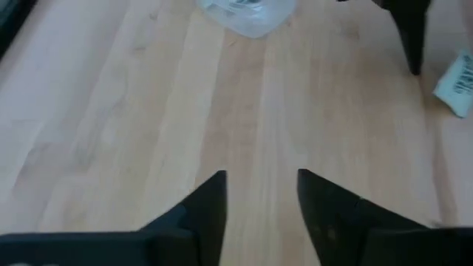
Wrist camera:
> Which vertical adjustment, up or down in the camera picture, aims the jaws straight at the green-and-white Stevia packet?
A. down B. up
B
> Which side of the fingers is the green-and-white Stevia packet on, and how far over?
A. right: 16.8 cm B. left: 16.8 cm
A
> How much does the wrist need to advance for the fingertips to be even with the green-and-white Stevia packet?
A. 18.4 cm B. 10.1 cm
B
